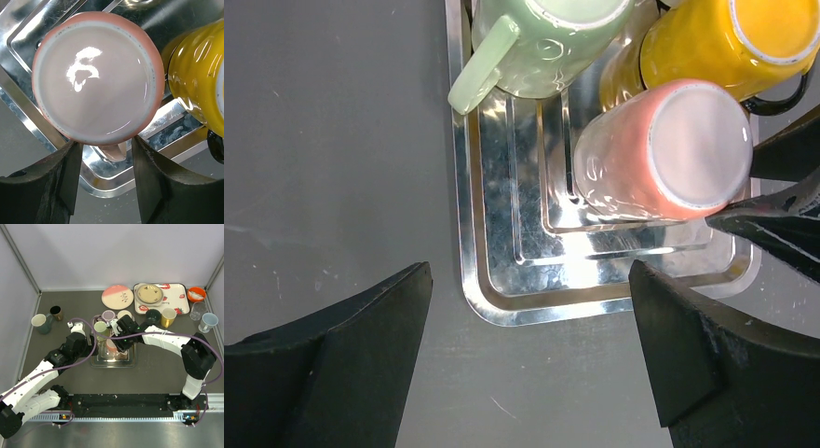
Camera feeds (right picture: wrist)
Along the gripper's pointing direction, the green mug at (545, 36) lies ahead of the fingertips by 113 mm.
